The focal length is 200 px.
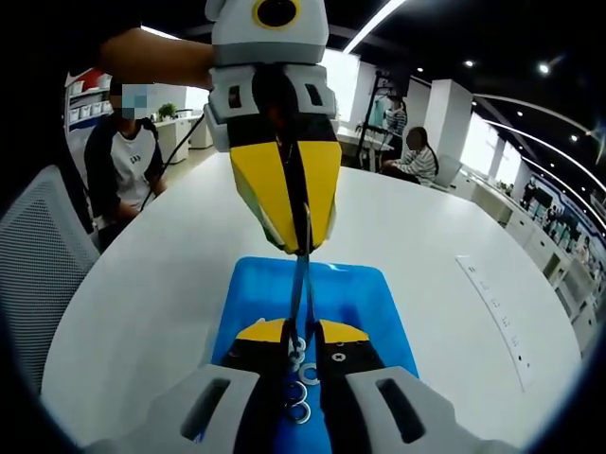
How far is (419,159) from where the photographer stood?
5.407 feet

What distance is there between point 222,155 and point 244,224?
0.42m

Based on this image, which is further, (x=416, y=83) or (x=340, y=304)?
(x=416, y=83)

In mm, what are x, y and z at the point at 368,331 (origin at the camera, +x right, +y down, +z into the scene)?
(55, 87, 151)

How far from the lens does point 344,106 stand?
3483mm

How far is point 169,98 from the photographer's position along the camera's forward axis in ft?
9.88

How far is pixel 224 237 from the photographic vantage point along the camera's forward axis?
0.822ft

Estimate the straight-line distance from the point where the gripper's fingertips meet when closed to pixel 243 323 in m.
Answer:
0.06

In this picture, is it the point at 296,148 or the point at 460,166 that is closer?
the point at 296,148

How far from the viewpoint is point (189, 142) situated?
3.31 metres

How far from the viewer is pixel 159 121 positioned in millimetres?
2367

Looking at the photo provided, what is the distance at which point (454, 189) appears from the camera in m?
2.41

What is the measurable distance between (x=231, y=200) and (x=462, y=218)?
64.7 cm

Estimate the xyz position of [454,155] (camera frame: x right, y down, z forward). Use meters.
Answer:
(3.076, -1.550, 3.028)

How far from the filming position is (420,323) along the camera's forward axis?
0.583 ft

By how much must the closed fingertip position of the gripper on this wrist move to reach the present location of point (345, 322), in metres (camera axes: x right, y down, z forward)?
(0.034, 0.024, 0.046)

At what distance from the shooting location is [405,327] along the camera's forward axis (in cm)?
17.3

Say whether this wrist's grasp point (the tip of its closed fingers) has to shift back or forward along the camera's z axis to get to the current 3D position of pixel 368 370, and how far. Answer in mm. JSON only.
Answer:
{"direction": "back", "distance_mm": 67}

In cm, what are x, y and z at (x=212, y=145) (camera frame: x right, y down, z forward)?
(-196.8, -183.6, 366.4)

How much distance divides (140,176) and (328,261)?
0.84m

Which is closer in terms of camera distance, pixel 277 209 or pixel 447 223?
pixel 277 209

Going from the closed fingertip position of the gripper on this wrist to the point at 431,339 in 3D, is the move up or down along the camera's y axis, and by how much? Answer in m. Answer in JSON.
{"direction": "down", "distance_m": 0.055}

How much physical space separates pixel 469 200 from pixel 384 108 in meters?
1.90

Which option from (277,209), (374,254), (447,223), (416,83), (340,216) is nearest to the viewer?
(277,209)

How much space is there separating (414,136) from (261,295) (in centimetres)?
210.4

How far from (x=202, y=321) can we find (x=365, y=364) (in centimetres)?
14.7

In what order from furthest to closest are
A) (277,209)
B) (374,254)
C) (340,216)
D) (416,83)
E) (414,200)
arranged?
(416,83), (414,200), (340,216), (374,254), (277,209)
